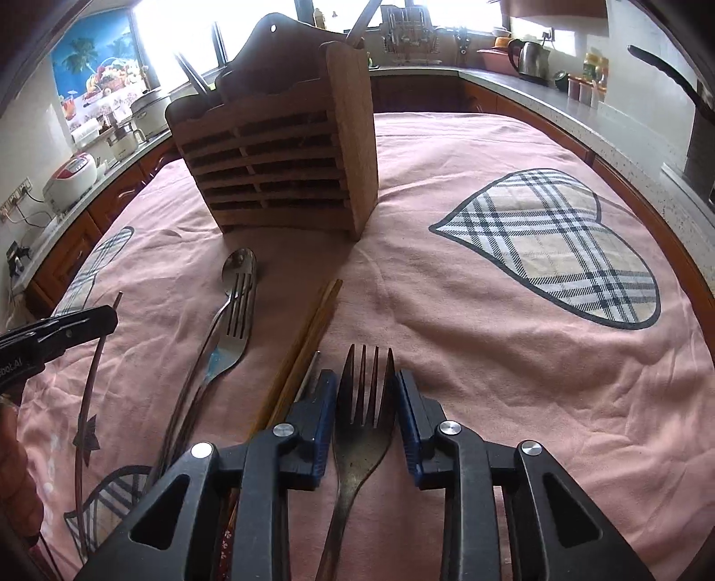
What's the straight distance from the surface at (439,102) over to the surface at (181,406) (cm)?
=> They're about 131.1 centimeters apart.
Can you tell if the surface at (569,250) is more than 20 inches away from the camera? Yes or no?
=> no
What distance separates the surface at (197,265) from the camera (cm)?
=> 20.4 centimeters, roughly.
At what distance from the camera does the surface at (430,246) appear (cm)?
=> It's 18.0 centimeters away.
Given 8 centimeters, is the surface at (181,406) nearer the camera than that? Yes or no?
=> no
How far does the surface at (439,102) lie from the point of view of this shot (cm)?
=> Depth: 92.2 centimeters.
